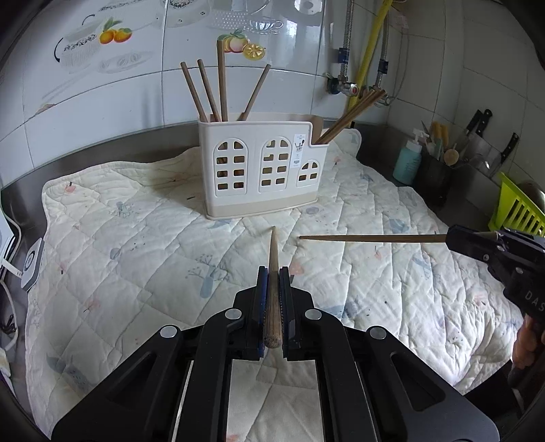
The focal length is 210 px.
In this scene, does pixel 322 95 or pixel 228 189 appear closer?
pixel 228 189

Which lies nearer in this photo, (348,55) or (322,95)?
(348,55)

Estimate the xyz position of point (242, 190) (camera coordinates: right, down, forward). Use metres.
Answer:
(-0.045, -0.041, 0.292)

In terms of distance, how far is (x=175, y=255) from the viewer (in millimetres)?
241

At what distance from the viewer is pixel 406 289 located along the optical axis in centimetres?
22.4

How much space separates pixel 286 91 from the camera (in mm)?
399

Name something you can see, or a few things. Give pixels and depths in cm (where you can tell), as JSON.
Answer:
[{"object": "quilted cream mat", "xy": [143, 238], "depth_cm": 25.5}, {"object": "lime-green rack", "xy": [518, 207]}, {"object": "tiled wall", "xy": [102, 95]}, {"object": "white plastic utensil holder", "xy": [259, 173], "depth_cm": 28.4}, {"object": "teal pump bottle", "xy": [407, 163], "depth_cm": 47.6}]

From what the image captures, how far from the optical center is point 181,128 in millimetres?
331

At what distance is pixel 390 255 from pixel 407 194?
0.739 ft

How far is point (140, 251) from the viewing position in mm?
235

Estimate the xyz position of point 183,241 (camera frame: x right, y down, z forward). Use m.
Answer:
(-0.121, 0.029, 0.261)

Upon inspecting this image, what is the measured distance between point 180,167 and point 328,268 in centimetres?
30.5

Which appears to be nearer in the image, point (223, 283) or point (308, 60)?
point (223, 283)

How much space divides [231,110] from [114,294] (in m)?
0.379

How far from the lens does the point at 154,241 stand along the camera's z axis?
9.97 inches

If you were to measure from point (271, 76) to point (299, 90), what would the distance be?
0.256 feet

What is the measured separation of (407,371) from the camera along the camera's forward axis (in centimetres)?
4.6

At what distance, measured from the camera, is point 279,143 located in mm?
265
